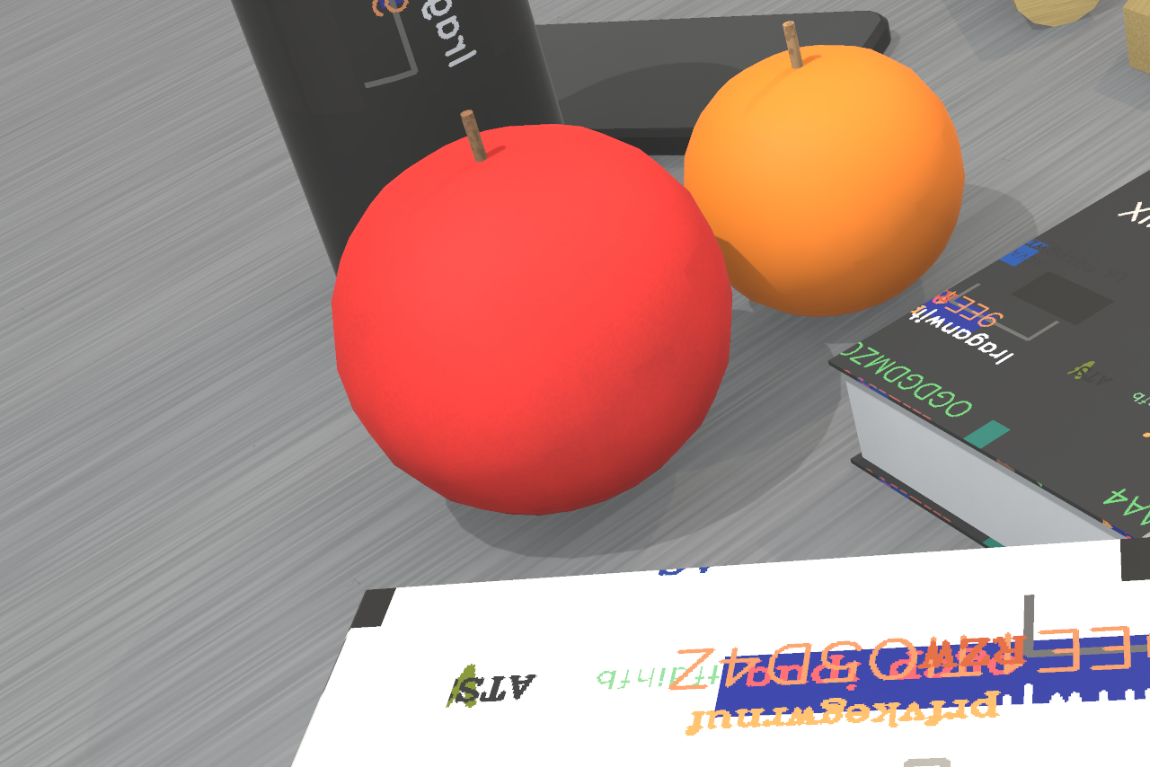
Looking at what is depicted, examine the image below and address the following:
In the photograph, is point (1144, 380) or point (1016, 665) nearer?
point (1016, 665)

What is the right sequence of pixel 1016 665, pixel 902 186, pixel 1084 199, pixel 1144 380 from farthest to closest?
pixel 1084 199
pixel 902 186
pixel 1144 380
pixel 1016 665

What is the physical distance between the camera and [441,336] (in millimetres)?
366

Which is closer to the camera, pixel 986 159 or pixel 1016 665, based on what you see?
pixel 1016 665

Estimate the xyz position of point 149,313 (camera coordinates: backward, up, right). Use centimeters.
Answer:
(-53.3, 1.9, -11.6)

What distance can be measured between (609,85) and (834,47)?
137mm

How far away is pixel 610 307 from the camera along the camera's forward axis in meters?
0.36

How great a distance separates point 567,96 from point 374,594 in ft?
0.98

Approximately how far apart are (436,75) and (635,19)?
0.598 feet

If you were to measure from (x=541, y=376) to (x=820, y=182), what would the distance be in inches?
3.26

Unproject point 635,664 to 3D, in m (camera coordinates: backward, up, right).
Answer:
(-0.255, -0.037, 0.008)

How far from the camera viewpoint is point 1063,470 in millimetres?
339

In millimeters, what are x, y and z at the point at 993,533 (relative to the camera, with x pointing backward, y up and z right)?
(-365, -28, 78)

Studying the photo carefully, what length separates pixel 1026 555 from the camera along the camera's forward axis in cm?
25.3

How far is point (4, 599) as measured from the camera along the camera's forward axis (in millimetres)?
437

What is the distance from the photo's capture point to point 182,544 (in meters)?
0.44

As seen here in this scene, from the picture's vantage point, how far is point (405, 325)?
370mm

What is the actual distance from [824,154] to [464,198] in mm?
81

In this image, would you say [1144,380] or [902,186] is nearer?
[1144,380]

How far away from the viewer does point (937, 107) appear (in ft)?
1.39

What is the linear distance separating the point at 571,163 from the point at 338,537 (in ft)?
0.34

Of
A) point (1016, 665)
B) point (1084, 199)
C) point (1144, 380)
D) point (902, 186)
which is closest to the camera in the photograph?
point (1016, 665)

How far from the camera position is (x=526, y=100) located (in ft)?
1.52
